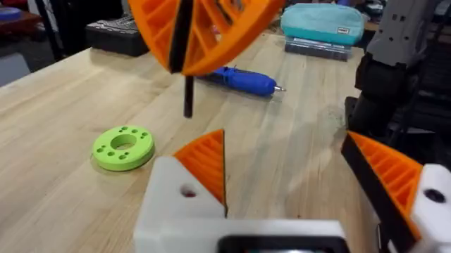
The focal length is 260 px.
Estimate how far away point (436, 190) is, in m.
0.146
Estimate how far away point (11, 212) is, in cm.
31.2
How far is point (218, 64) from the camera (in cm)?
11.5
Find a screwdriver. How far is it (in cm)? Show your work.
Pixel: (252, 83)
Opposite edges: (240, 90), (244, 71)
Span in pixels = √((244 - 240)² + (90 - 71)²) = 19 px
Actual span ≈ 4.2 cm
Distance from the camera = focal length · actual span / span in pixels = 260 · 4.2 / 19 = 57.5 cm
